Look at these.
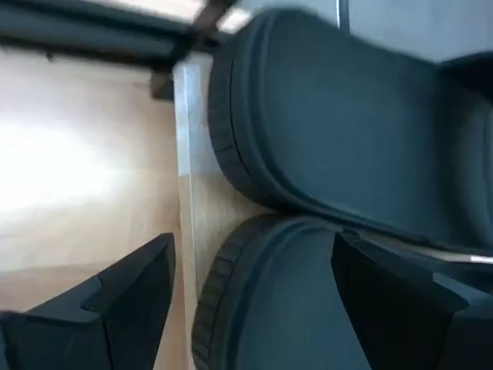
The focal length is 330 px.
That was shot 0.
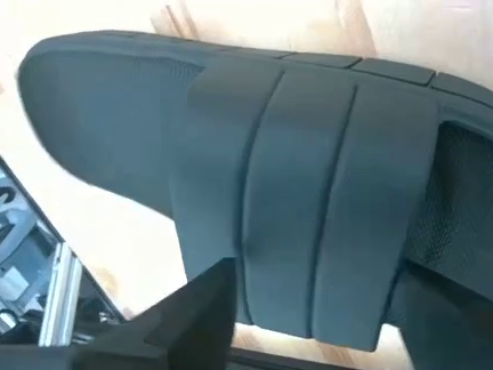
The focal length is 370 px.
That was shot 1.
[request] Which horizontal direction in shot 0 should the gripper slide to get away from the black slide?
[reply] Left
